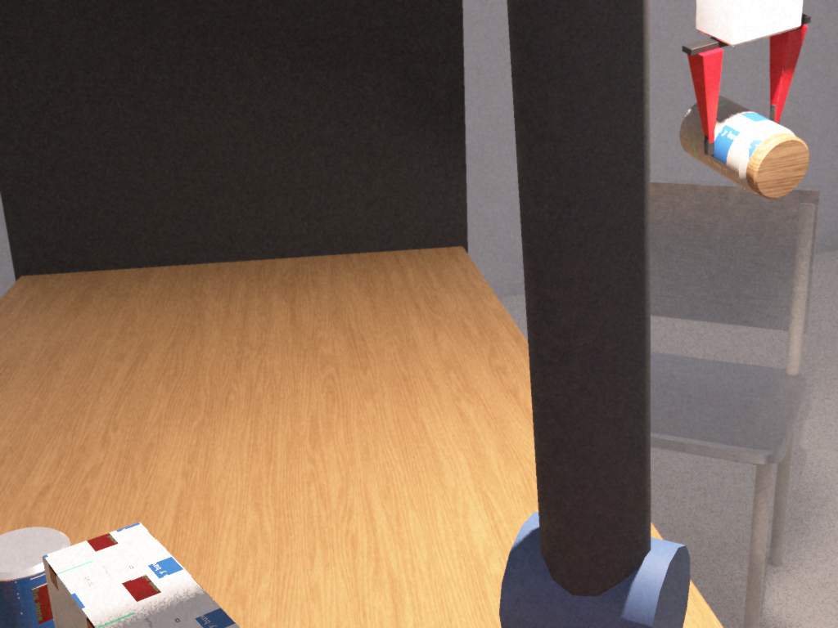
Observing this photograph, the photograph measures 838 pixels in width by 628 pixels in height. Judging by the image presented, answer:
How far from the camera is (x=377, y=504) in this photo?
1.04m

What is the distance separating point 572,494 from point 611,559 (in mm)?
57

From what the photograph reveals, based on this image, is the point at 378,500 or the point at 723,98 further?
the point at 378,500

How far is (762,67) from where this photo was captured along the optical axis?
4209mm

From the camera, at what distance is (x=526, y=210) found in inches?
22.42

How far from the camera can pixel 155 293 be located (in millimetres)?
1808

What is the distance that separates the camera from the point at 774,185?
88.7cm

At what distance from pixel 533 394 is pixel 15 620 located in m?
0.44

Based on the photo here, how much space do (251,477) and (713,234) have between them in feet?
4.18

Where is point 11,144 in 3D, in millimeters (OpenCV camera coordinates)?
(-778, -324, 1873)

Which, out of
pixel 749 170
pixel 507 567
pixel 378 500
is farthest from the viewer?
pixel 378 500

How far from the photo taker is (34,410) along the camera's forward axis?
131.0 cm

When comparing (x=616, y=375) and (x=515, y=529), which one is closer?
(x=616, y=375)

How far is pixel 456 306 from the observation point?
167.1 centimetres

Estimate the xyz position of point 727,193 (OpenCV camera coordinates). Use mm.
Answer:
(629, -246, 1999)

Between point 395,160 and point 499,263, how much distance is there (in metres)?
2.14

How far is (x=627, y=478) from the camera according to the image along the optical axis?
0.62m
